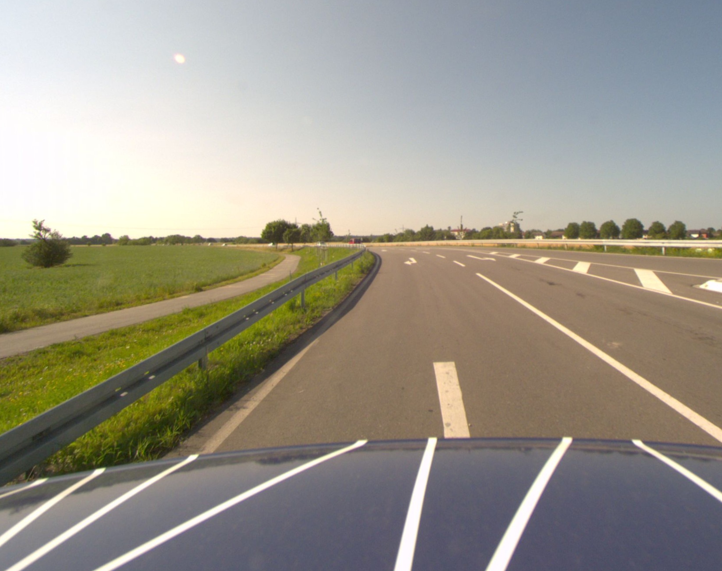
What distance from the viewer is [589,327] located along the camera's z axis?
6.20 metres

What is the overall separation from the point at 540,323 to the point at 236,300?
15.5 m

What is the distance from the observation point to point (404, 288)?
1213 cm

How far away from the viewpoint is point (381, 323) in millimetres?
7691

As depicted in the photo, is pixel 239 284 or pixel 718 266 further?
pixel 239 284

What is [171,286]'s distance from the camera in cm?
2485

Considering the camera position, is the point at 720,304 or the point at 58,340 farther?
the point at 58,340

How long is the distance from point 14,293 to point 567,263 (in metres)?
26.6

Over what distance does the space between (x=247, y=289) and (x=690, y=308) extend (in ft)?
75.5

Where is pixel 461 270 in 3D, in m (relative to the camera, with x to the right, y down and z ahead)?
(4.23, -0.59, 15.82)

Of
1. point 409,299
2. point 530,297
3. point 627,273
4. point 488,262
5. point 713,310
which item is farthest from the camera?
point 488,262

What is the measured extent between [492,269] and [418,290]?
5.46 meters

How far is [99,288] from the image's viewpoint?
25.2m

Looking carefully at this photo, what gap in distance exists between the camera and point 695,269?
11967 millimetres

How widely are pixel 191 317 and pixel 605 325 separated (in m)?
12.9

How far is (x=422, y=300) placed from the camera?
9.93 m

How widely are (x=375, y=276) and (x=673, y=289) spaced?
394 inches

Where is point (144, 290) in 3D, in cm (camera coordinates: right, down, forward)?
(-1058, 6, 2280)

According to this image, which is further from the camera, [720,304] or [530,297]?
[530,297]

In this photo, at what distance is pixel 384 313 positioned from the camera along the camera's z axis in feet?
28.4

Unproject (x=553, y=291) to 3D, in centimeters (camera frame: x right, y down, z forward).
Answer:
(510, 18, 978)

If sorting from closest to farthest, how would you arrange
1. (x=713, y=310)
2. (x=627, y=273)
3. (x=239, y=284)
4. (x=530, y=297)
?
(x=713, y=310), (x=530, y=297), (x=627, y=273), (x=239, y=284)

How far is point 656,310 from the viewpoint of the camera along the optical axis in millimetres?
6962
